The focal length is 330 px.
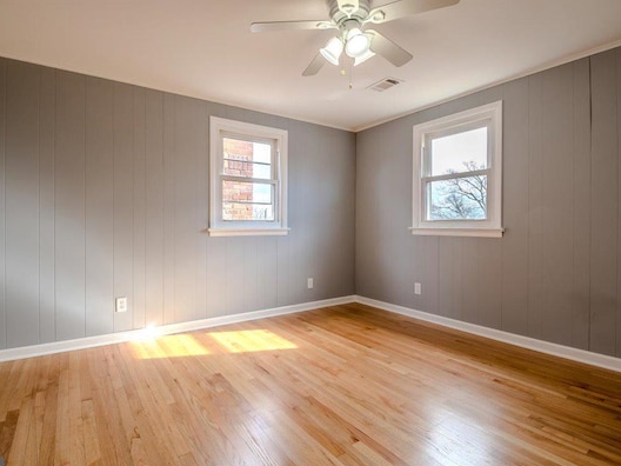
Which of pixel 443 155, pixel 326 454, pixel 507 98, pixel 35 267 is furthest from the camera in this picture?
pixel 443 155

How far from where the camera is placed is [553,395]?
216 cm

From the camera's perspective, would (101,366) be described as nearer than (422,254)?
Yes

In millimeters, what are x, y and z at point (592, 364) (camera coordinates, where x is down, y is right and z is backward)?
(1026, 2199, -2658)

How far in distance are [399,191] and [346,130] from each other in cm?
123

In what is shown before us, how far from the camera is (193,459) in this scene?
58.9 inches

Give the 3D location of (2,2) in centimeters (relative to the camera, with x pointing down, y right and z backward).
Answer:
(-142, -190, -197)

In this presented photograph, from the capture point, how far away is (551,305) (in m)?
2.91

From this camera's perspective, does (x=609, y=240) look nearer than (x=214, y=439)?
No

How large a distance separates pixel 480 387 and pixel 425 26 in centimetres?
249

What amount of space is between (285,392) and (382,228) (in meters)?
2.75

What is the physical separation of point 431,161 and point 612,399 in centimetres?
261

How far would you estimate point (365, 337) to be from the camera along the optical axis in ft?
10.7

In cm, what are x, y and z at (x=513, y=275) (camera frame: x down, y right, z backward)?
(40, 189, -315)

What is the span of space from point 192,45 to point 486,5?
2.03 meters

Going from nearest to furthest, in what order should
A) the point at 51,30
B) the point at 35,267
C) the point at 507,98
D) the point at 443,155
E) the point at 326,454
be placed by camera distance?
the point at 326,454
the point at 51,30
the point at 35,267
the point at 507,98
the point at 443,155

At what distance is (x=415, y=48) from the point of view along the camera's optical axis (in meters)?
2.60

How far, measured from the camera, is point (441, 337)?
3.28 meters

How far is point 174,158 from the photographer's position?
10.9 feet

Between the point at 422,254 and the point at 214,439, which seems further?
the point at 422,254

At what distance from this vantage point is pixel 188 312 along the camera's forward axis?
3410 millimetres

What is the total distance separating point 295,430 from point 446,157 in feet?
10.4

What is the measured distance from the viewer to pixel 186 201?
3.40 m
